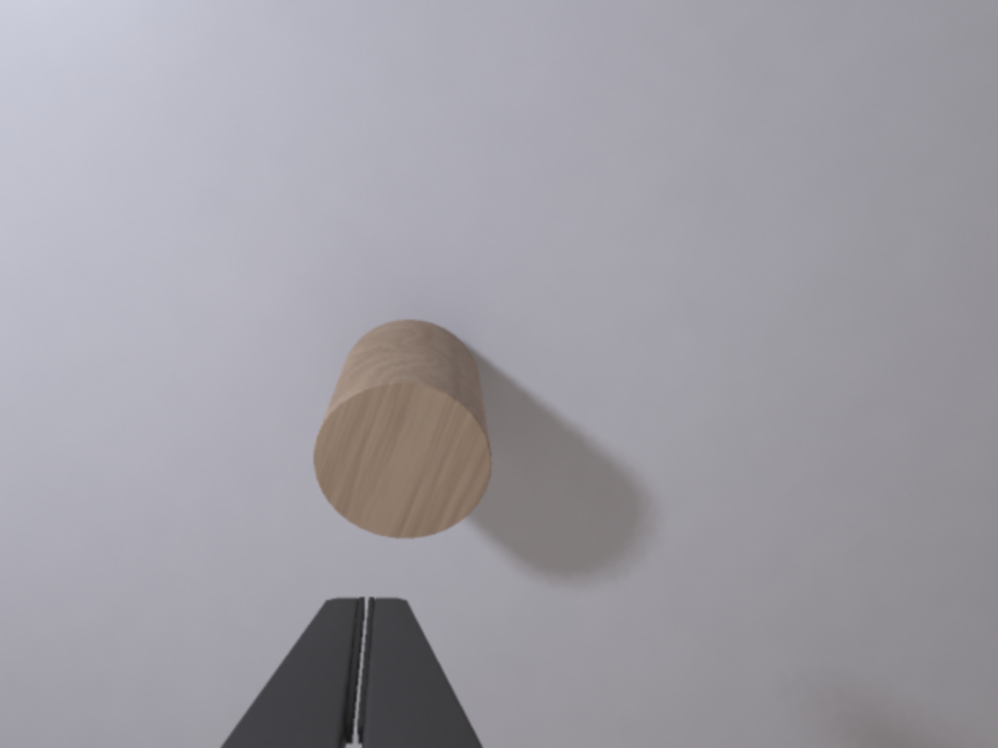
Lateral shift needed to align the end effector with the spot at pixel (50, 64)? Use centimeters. Left 12.6 cm
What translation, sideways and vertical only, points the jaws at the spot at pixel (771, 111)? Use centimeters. Right 14.1 cm, up 9.8 cm
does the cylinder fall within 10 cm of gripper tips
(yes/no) Yes
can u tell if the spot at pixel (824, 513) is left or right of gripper Right
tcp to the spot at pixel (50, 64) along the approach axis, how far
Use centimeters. 15.9 cm
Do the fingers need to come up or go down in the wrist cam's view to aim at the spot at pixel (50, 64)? Up
